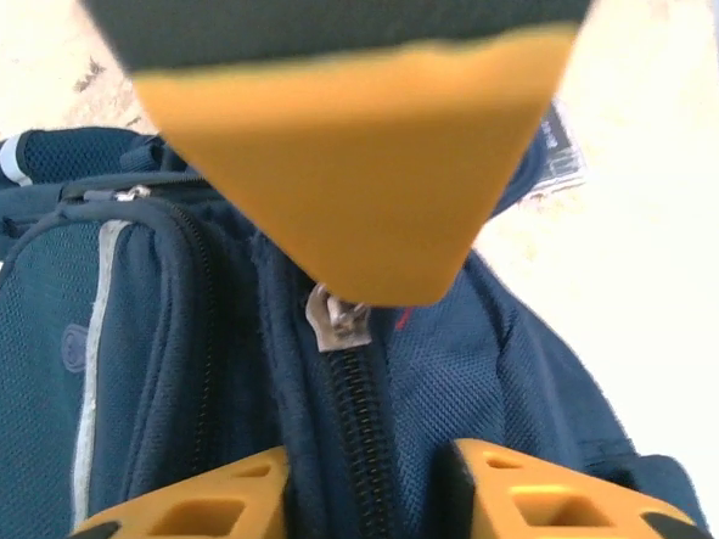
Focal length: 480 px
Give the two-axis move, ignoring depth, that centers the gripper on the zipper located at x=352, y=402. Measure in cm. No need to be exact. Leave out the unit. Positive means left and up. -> +1, +2
